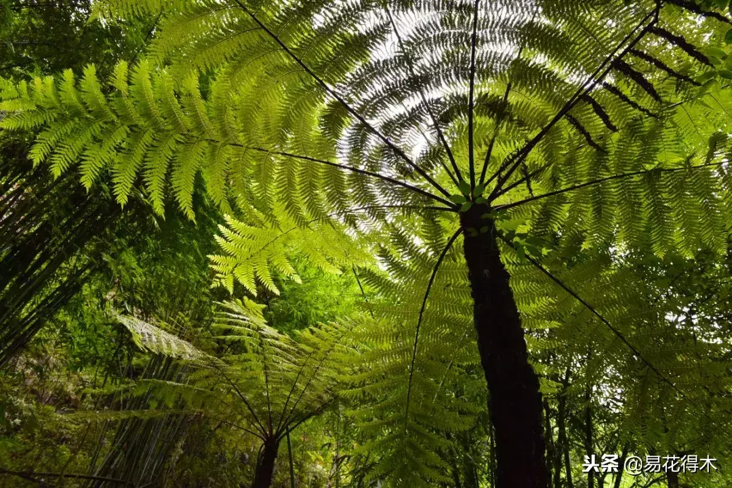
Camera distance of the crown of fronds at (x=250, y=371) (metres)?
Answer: ~4.7 metres
